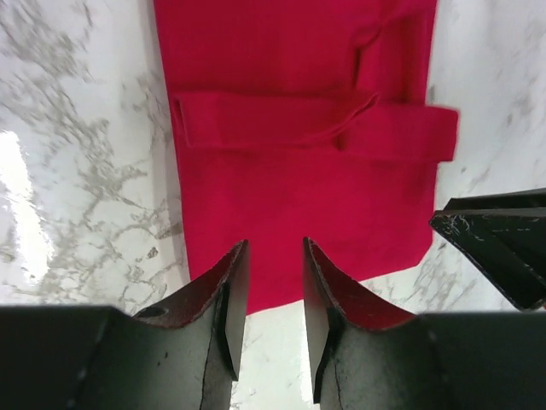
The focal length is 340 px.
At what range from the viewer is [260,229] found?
0.231m

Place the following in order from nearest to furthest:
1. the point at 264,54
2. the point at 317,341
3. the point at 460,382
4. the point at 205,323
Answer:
the point at 460,382 < the point at 205,323 < the point at 317,341 < the point at 264,54

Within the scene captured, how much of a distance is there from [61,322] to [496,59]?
39.1cm

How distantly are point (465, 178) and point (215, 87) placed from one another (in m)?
0.277

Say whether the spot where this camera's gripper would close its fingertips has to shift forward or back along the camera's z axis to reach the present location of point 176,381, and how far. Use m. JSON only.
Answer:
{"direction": "back", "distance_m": 0.095}

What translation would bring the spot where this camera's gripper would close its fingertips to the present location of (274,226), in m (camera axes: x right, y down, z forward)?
(-0.001, -0.004, 0.087)

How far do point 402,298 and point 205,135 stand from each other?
274mm

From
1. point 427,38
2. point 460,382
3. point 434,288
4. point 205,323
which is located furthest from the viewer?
point 434,288

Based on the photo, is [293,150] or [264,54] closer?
[264,54]

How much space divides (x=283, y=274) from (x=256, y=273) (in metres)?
0.024

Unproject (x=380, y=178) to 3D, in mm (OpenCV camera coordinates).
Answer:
(82, -22, 267)

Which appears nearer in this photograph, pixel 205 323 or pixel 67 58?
pixel 205 323

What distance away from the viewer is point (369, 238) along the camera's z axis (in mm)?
277

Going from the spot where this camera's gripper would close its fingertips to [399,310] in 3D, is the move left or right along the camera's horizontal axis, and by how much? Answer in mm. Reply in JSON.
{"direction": "right", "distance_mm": 29}

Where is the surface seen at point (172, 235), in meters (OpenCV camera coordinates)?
(-0.068, 0.019, 0.217)

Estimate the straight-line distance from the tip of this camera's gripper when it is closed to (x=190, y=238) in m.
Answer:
0.077

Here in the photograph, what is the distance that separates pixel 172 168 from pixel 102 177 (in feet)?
0.128

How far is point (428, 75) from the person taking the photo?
10.73 inches

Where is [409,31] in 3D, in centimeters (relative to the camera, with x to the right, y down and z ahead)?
(9.6, -12.7, 24.0)

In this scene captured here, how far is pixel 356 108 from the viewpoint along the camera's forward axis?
20.1cm

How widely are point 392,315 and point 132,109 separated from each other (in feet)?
0.571

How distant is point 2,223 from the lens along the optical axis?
17.2 cm

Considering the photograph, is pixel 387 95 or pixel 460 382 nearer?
pixel 460 382

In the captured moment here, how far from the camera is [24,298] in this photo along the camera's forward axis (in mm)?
187

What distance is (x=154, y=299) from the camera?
0.223 metres

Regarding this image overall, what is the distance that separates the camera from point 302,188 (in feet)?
0.781

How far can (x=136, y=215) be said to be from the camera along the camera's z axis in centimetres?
20.3
